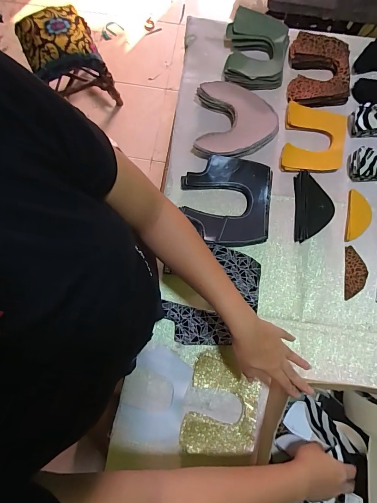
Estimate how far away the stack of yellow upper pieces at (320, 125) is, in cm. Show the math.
Endpoints: (293, 101), (293, 171)
Physical span ~ 15.1 cm
Apparent span = 171 - 101 = 70 px
Focal length ~ 300 px
Depth = focal length * physical span / apparent span = 300 * 15.1 / 70 = 64.7 cm
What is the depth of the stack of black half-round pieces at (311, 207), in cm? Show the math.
Endpoints: (303, 171), (303, 241)
Physical span ~ 14.7 cm
Apparent span = 241 - 171 = 70 px
Depth = focal length * physical span / apparent span = 300 * 14.7 / 70 = 63.0 cm
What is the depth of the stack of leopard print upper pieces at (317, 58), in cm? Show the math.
Endpoints: (317, 34), (317, 107)
Physical span ~ 16.7 cm
Apparent span = 107 - 34 = 73 px
Depth = focal length * physical span / apparent span = 300 * 16.7 / 73 = 68.6 cm
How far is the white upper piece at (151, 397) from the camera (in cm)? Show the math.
Endpoints: (164, 345), (141, 446)
Physical span ~ 19.2 cm
Apparent span = sqrt((164 - 141)**2 + (446 - 345)**2) = 104 px
Depth = focal length * physical span / apparent span = 300 * 19.2 / 104 = 55.4 cm
